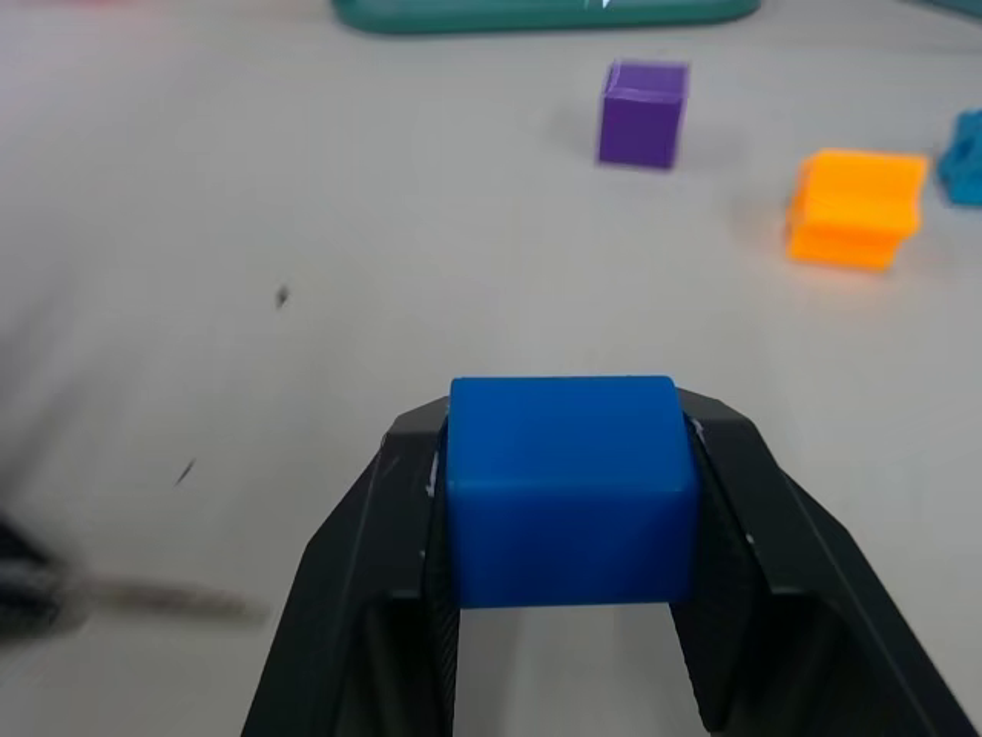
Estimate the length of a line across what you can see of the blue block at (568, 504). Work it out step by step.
Physical size ≈ 2.9 cm
Opposite edges: (565, 378), (572, 603)
Size in the image = √((572 − 565)² + (603 − 378)²) = 225 px
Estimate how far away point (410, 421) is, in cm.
7.8
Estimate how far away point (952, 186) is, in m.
0.221
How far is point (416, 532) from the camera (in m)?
0.060
